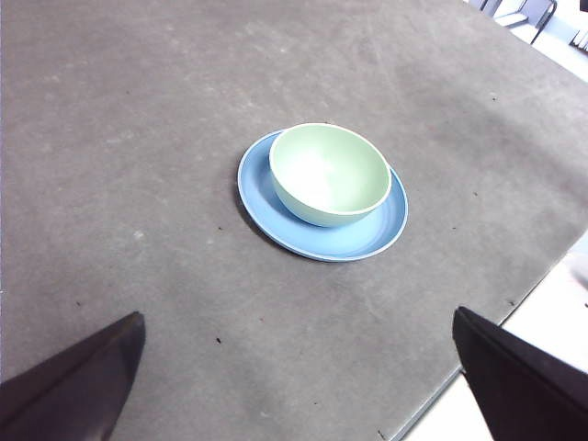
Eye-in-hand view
### Please estimate how far the blue plate located at (367,234) lies ahead of the gripper tips along its pointing axis. Measure in cm.
33.0 cm

### From the fingertips, how far forward (along the gripper axis) is the green bowl located at (330,175)? Measure in cm.
40.3 cm

### I need to line up with the green bowl located at (330,175). How far sideways? Measure in cm.
3.6 cm right

### Which way should the end effector shift to line up with the blue plate located at (367,234), left or right?
Right

